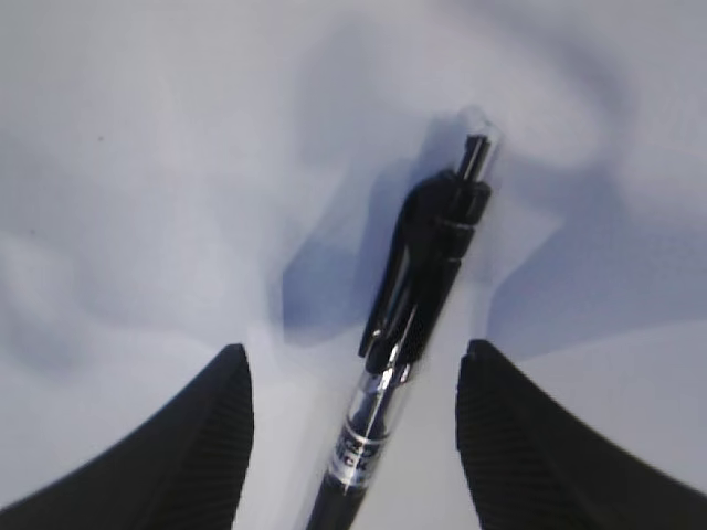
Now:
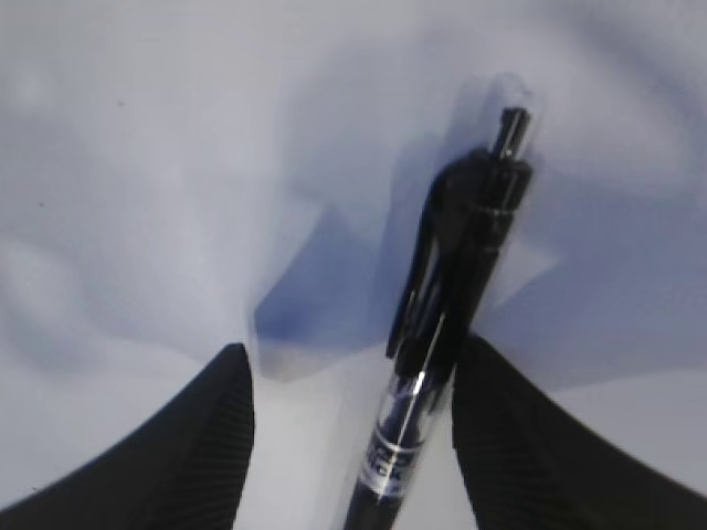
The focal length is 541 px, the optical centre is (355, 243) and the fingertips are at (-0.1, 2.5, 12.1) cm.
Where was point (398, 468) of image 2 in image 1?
[364, 459]
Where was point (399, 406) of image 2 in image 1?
[368, 401]
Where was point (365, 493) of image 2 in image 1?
[332, 483]
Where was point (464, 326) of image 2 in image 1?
[429, 325]
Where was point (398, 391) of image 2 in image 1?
[368, 387]
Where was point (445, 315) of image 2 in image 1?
[413, 317]
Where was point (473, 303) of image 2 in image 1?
[439, 305]
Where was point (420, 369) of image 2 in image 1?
[389, 366]
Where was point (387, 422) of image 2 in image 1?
[356, 416]
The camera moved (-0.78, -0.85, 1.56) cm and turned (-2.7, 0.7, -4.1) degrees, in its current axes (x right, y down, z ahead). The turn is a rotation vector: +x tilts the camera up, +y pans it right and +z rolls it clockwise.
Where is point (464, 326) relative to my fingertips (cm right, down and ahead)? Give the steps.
Same point in image 1: (429, 325)
Lens distortion: small
With the camera's turn undone = (429, 325) rotated by (2.7, -0.7, 4.1) degrees = (417, 304)
Shift in x = 417 − 464 = -47 px
Pixels from centre = 417 − 355 = 62 px
Depth = (focal length × move right − pixels from centre × move ahead) / shift = (541 × (-0.78) − 62 × 1.56) / (-47) = (-421.98 − 96.72) / (-47) = -518.7 / (-47) = 11.0 cm
Right of the camera = (x − centre x) × depth / focal length = (464 − 355) × 11.0 / 541 = 2.2 cm
Down from the camera = (y − centre y) × depth / focal length = (326 − 243) × 11.0 / 541 = 1.7 cm
From the fingertips = (right, down, depth) − fingertips = (2.2, 1.7, 11.0) − (-0.1, 2.5, 12.1) = (2.3, -0.8, -1.1) cm
Is that point where the fingertips would close? maybe
